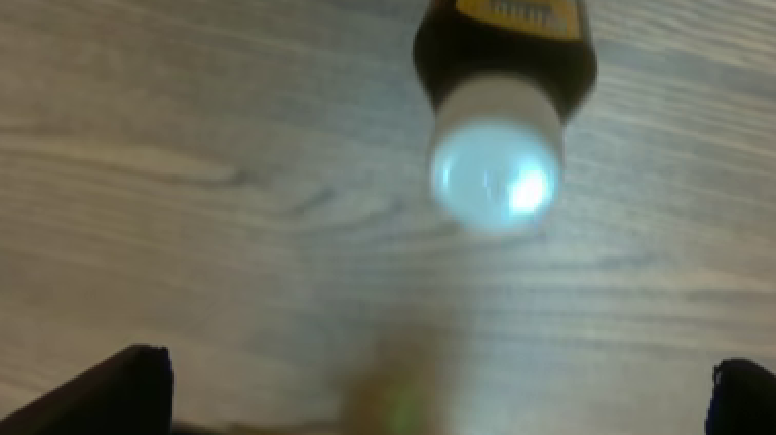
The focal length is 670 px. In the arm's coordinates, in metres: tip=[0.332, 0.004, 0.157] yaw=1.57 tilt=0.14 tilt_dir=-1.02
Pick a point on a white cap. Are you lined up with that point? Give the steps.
White cap: pixel (497, 142)
Going straight down, the gripper lands at: (464, 176)
Error right in the picture ≈ 0.007 m
Error up in the picture ≈ 0.008 m
Picture right, in the arm's axes = (cos(yaw), sin(yaw)) = (cos(1.57), sin(1.57)) = (0.001, 1.000)
Picture up, in the arm's axes = (-sin(yaw), cos(yaw)) = (-1.000, 0.001)
Move = error right × picture right + error up × picture up = 0.007 × (0.001, 1.000) + 0.008 × (-1.000, 0.001) = (-0.008, 0.007) m
Goal = tip + move = (0.332, 0.004) + (-0.008, 0.007) = (0.324, 0.011) m
Length of the move = √((-0.008)² + 0.007²) = 0.011 m
Lined up (within 0.02 m)? 0.011 < 0.02, so yes
